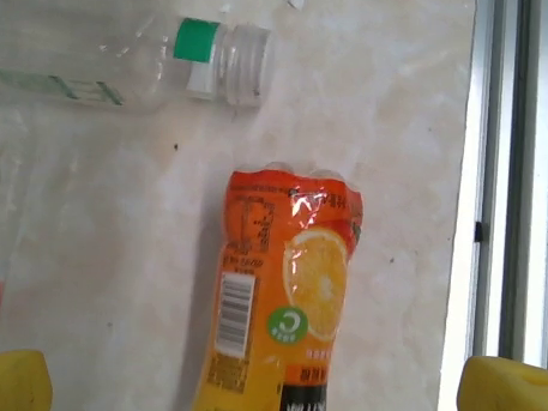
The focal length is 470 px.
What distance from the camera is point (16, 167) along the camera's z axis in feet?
0.91

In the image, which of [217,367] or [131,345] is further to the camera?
[131,345]

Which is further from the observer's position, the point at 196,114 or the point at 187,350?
the point at 196,114

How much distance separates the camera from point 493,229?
0.25m

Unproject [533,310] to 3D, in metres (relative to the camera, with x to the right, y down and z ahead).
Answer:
(0.127, 0.052, 0.236)

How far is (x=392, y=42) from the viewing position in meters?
0.27

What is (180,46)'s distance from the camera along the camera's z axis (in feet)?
0.75

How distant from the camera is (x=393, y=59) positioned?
0.27 meters

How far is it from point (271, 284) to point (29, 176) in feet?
0.58

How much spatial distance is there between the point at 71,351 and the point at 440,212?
21.3 cm

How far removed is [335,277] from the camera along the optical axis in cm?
19.9

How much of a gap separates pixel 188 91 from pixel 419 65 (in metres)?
0.13

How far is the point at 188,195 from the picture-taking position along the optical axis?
0.864ft

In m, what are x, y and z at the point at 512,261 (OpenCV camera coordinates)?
(0.122, 0.029, 0.246)

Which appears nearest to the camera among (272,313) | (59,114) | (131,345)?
(272,313)

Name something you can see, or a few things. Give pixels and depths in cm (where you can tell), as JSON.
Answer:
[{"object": "orange-labelled bottle", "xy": [277, 334], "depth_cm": 18.8}, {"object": "clear green-ringed bottle", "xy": [91, 65]}]

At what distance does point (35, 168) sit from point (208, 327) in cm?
14.1

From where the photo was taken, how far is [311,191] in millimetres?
194
